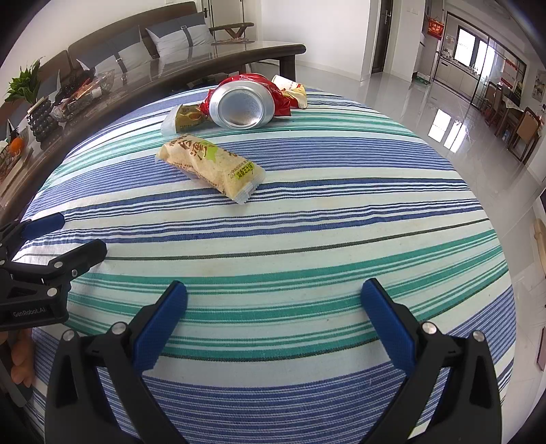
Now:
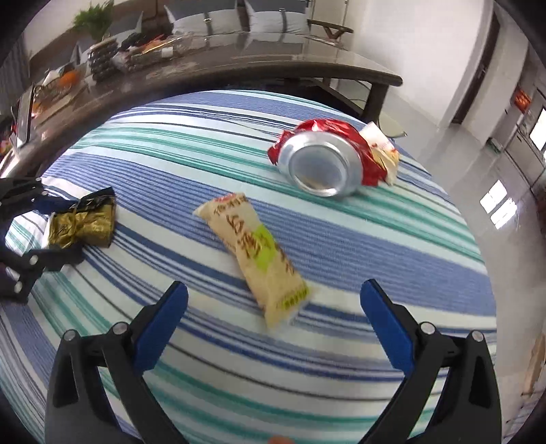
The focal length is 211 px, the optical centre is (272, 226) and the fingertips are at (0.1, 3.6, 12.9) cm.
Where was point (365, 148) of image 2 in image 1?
[274, 86]
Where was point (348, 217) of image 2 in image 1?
[275, 133]
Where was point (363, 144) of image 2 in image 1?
[271, 84]
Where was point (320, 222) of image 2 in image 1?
[253, 141]
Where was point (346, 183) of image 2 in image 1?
[263, 112]
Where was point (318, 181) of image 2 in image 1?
[243, 118]
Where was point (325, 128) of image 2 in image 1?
[238, 79]
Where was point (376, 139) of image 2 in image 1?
[284, 85]
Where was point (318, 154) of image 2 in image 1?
[236, 96]
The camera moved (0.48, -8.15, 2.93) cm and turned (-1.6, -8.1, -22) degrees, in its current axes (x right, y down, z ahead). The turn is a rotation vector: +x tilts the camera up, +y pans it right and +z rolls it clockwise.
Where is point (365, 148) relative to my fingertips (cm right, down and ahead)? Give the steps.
In image 1: (274, 86)
Lens distortion: too large to triangulate
Depth by eye ≈ 14.3 cm
Right of the camera ≈ 7.2 cm
Down from the camera ≈ -6.1 cm
Offset = (right, down, depth) - fingertips = (7.2, -6.1, 14.3) - (0.1, 3.6, 12.9) = (7.1, -9.7, 1.4) cm
Would closing now pinch that exact spot? no
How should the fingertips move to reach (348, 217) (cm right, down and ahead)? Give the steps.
In image 1: (275, 133)
Lens distortion: too large to triangulate
Depth by eye ≈ 16.6 cm
Right of the camera ≈ 6.3 cm
Down from the camera ≈ -0.7 cm
Offset = (right, down, depth) - fingertips = (6.3, -0.7, 16.6) - (0.1, 3.6, 12.9) = (6.2, -4.3, 3.7) cm
Would closing now pinch that exact spot? no
